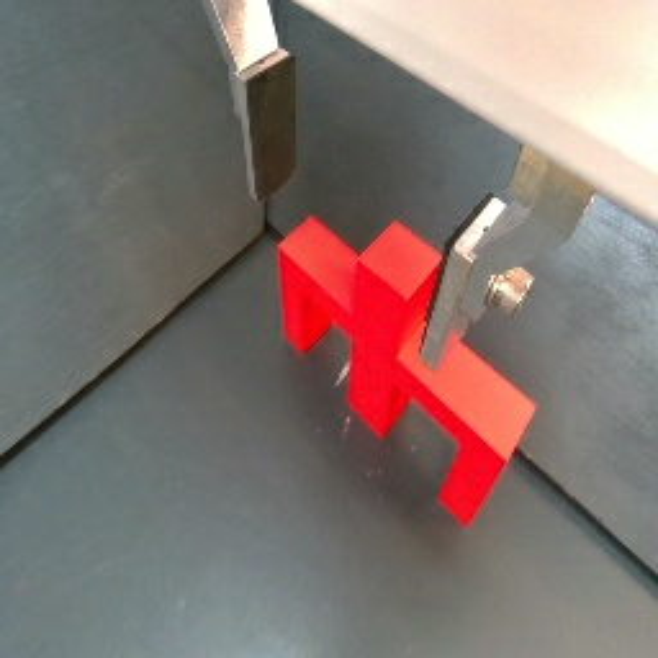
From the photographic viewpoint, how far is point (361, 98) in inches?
11.93

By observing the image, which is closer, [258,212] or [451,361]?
[451,361]

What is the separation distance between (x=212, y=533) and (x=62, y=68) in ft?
0.805

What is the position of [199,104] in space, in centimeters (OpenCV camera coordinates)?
(-9.6, -13.4, 31.4)

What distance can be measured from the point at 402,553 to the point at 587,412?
0.123m

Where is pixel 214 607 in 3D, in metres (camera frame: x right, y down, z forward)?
(-0.057, 0.111, 0.214)

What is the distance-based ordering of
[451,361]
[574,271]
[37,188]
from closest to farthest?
[451,361], [574,271], [37,188]

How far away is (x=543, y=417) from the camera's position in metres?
0.241

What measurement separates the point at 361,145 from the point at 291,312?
0.111 m

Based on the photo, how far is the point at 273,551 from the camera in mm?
228

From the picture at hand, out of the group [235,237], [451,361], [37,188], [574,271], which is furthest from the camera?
[235,237]

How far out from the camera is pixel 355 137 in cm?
30.5

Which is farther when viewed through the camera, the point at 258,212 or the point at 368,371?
the point at 258,212

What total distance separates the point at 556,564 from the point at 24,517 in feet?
1.014

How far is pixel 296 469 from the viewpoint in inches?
9.90

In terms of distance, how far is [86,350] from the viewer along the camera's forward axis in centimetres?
27.1

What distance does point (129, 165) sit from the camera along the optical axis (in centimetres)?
28.6

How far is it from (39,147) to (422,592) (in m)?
0.309

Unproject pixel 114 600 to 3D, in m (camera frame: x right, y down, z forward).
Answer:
(-0.112, 0.109, 0.215)

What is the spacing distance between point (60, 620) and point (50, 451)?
82 millimetres

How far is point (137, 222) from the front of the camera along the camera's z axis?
289 mm

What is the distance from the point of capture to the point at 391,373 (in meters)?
0.220

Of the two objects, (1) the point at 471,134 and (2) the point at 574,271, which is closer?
(2) the point at 574,271
